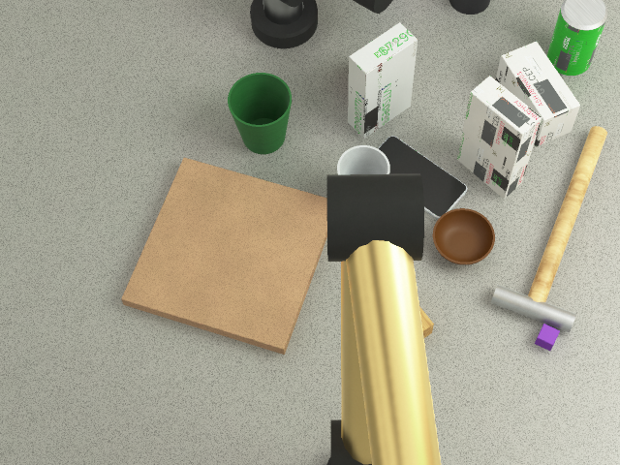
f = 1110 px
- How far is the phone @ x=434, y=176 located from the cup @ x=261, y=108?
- Around 27 cm, point to point.
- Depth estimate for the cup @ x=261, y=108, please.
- About 162 cm.
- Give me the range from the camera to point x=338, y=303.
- I'd estimate 151 cm.
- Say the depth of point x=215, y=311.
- Estimated at 149 cm.
